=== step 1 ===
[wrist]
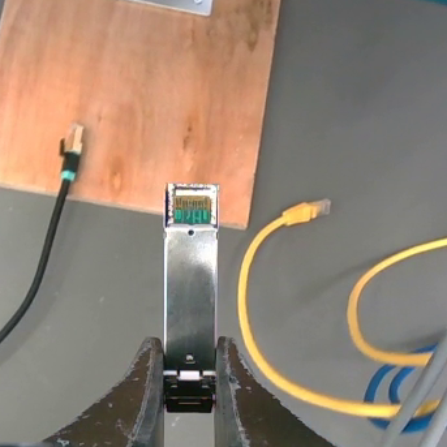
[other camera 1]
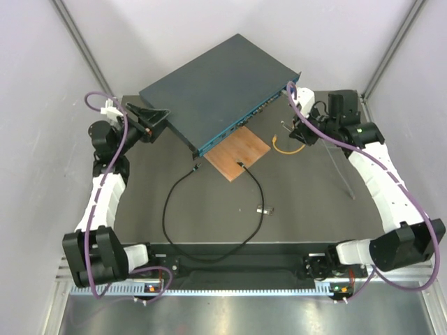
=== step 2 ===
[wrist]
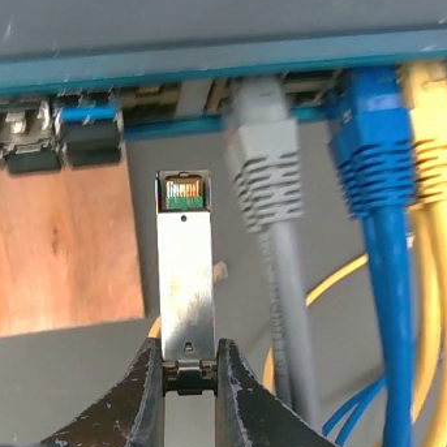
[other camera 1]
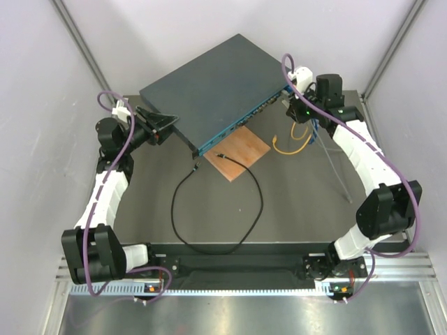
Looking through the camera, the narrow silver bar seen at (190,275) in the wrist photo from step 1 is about 0.123 m away.
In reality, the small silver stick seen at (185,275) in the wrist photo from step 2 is 0.014 m wide.
